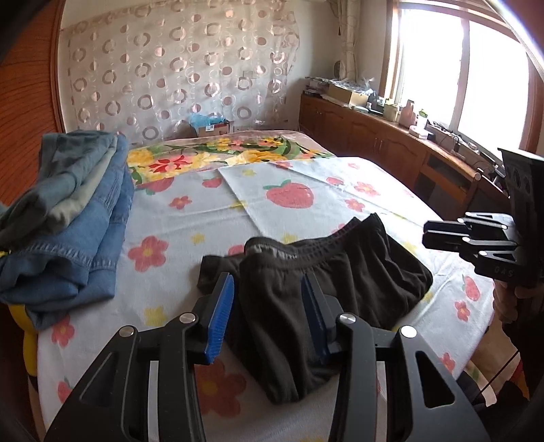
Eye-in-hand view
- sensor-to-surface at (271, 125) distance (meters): 2.18
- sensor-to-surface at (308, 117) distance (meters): 2.12
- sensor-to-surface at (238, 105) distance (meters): 1.90
